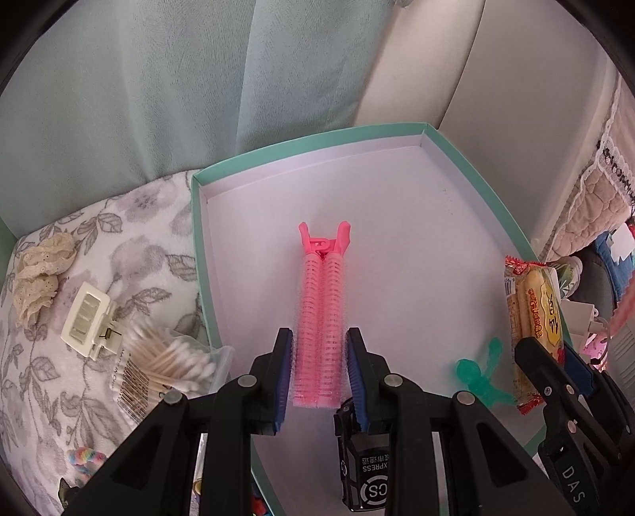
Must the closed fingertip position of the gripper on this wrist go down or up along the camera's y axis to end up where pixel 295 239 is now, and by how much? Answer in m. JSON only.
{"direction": "up", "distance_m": 0.059}

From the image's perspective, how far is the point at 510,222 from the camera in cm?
14.8

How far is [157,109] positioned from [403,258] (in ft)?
0.80

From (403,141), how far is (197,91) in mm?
201

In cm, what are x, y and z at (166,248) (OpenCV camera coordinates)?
(-12.7, -2.1, 17.9)

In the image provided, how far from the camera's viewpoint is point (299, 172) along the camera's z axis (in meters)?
0.20

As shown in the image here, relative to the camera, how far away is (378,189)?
191mm

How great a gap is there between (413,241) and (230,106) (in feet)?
0.65

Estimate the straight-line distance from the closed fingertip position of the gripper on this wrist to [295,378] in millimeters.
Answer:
27

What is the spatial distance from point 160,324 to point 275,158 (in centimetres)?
16.0

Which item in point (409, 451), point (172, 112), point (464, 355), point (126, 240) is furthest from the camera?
point (126, 240)

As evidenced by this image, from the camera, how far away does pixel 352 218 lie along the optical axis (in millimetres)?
179

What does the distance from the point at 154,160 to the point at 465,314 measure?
31.1cm

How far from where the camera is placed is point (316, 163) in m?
0.20

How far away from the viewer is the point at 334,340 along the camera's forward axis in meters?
0.12

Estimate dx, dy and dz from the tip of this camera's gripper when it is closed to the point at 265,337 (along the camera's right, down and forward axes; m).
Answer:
(-0.031, 0.004, 0.013)

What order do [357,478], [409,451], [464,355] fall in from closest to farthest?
[409,451] → [357,478] → [464,355]

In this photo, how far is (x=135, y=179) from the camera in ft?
0.66

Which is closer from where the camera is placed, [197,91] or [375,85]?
[197,91]

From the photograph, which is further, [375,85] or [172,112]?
[375,85]

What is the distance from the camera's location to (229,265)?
165 mm

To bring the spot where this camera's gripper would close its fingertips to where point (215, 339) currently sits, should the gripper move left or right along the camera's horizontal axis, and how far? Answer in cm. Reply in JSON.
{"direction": "left", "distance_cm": 5.4}

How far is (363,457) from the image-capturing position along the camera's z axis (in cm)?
9.1

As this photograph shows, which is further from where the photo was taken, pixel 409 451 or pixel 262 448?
pixel 262 448

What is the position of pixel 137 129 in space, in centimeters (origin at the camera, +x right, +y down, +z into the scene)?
(-16.8, -13.5, 15.3)

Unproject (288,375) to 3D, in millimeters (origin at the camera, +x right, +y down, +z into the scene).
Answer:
(-12, 44, 98)

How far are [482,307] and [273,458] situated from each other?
171 millimetres
